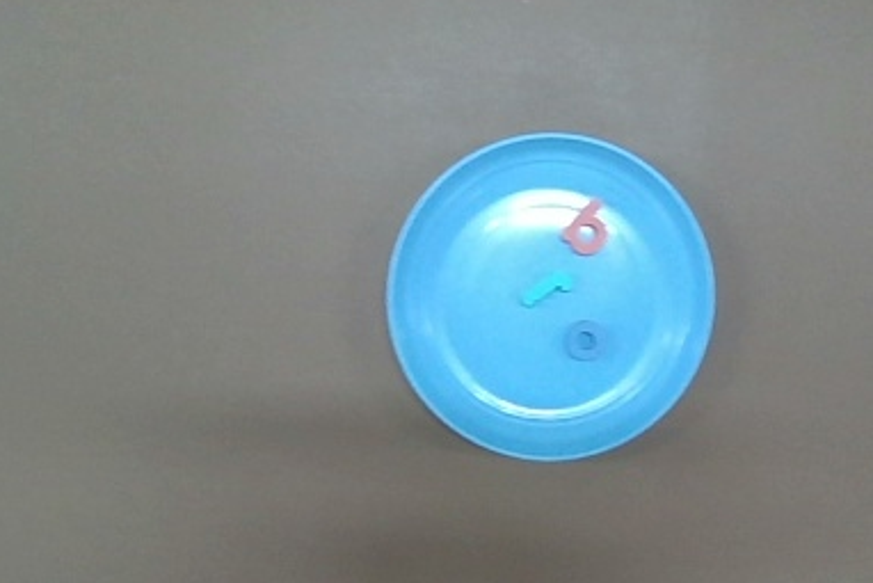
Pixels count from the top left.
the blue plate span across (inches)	7.8
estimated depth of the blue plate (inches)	21.7
